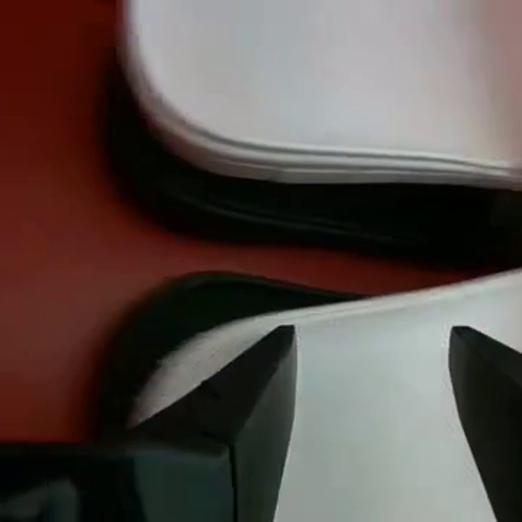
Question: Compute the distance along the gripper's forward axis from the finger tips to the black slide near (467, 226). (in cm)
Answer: about 9.9 centimeters

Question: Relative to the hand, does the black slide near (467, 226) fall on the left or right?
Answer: right

